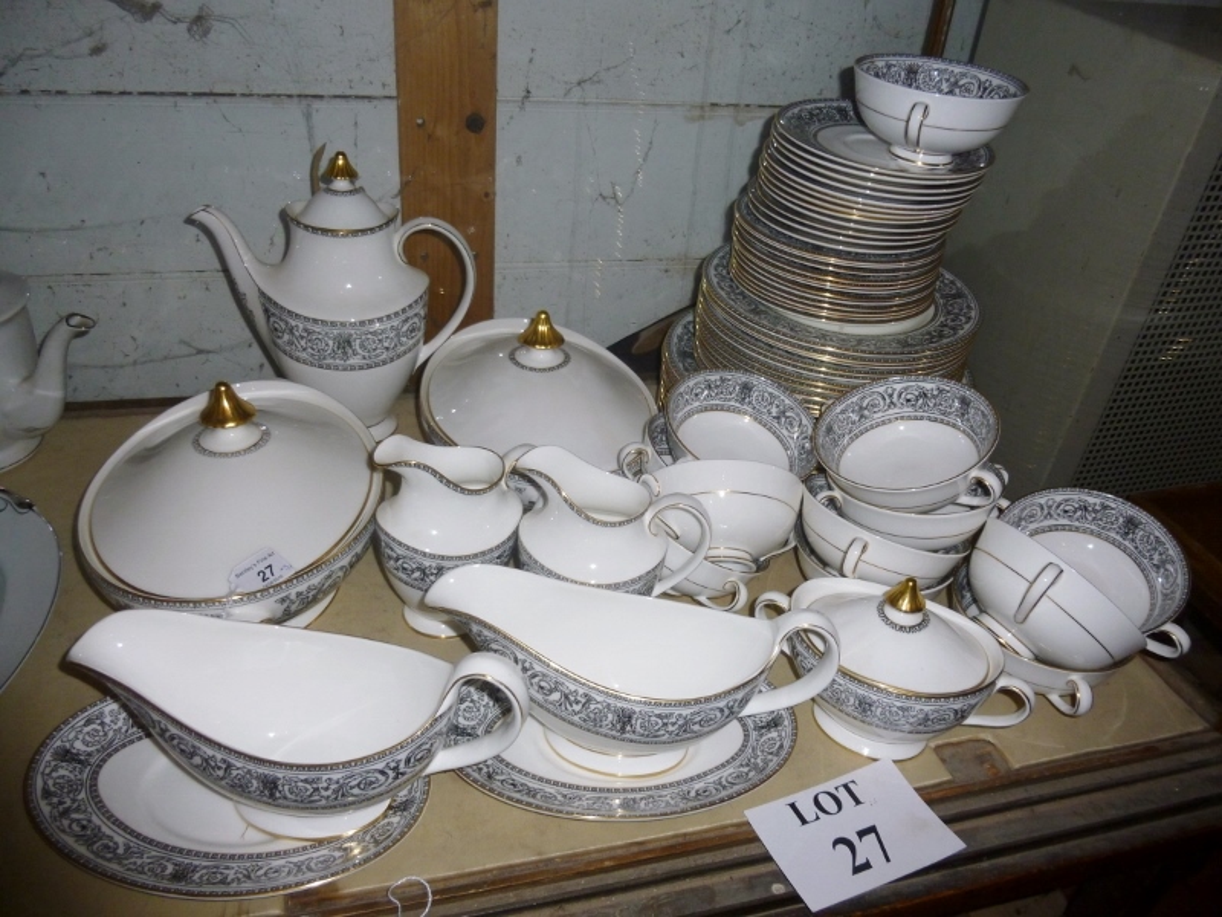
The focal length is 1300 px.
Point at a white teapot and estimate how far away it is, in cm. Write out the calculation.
Pixel: (342, 294)
Endpoints: (284, 208), (404, 385)
Span in pixels = √((404 - 284)² + (385 - 208)²) = 214 px
Actual span ≈ 16.6 cm
Distance = focal length × actual span / span in pixels = 1300 × 16.6 / 214 = 100.8 cm
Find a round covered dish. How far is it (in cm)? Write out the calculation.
Pixel: (232, 506)
Endpoints: (83, 552), (376, 466)
Span in pixels = √((376 - 83)² + (552 - 466)²) = 305 px
Actual span ≈ 20.9 cm
Distance = focal length × actual span / span in pixels = 1300 × 20.9 / 305 = 89.1 cm
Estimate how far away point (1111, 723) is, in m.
0.96
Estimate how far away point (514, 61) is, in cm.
110.8
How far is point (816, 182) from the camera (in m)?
1.00
